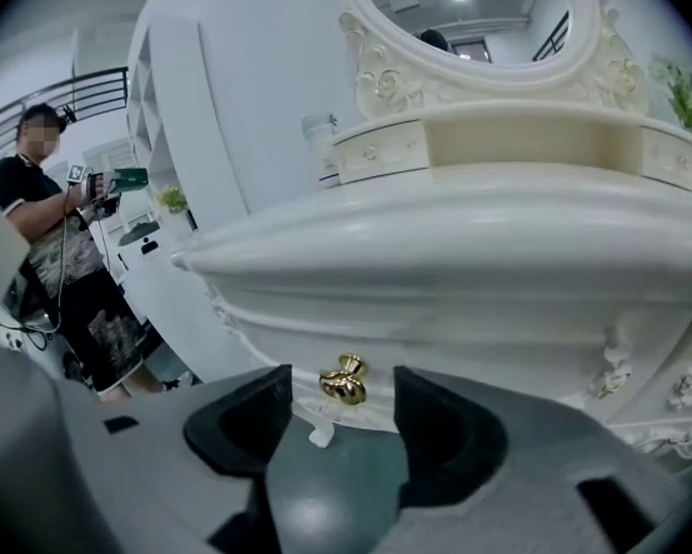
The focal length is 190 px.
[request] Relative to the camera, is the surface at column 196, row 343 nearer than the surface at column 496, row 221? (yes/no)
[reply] No.
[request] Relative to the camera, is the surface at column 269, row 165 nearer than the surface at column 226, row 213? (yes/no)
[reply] Yes.
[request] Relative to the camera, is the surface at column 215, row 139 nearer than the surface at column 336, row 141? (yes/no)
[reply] No.
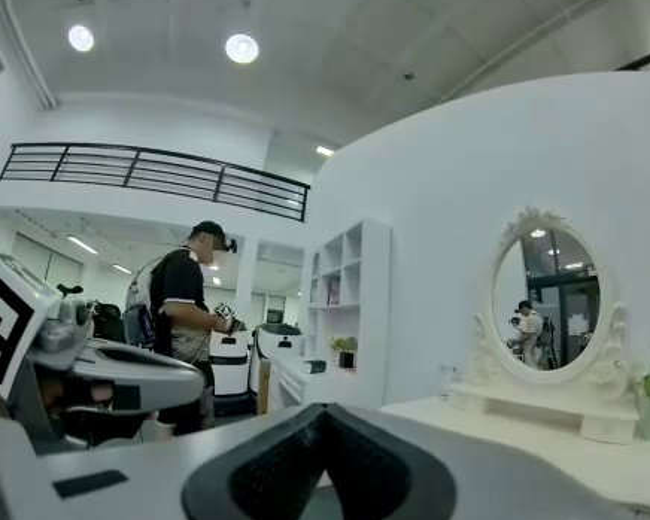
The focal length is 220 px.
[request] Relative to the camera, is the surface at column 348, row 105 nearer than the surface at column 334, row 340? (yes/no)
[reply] No.
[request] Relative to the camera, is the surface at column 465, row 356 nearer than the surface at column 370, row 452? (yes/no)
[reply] No.
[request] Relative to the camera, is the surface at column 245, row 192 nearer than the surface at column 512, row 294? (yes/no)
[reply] No.
